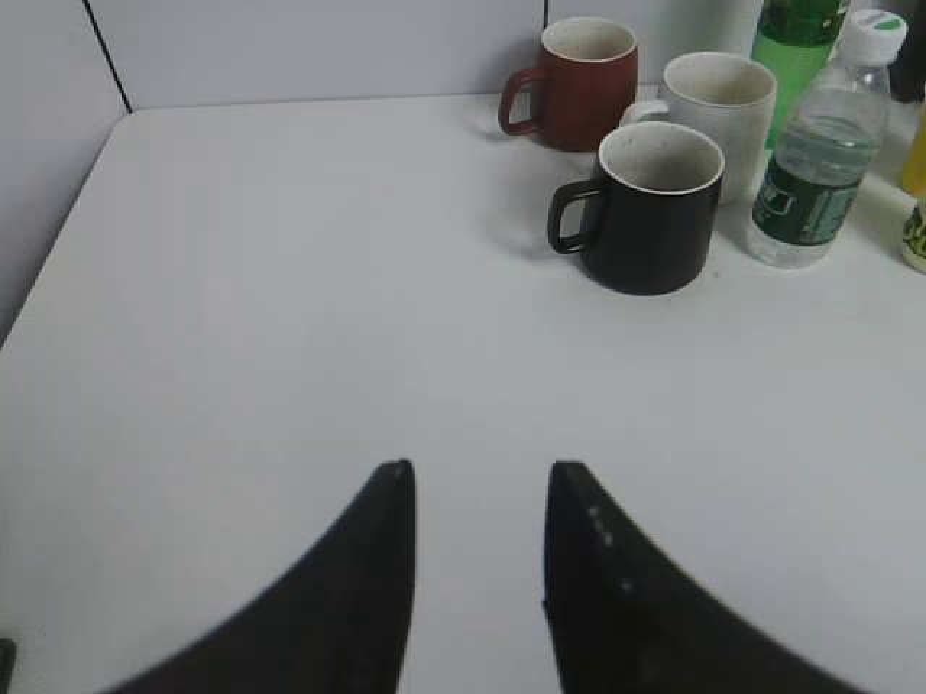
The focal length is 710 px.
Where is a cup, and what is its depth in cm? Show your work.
Location: (583, 78)
Edges: (530, 69), (633, 98)
Span in pixels = √((633 - 530)² + (98 - 69)²) = 107 px
True span ≈ 9.0 cm
Depth = focal length · true span / span in pixels = 710 · 9.0 / 107 = 59.7 cm
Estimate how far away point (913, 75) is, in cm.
64.3
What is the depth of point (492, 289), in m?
0.499
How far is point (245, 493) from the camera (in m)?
0.391
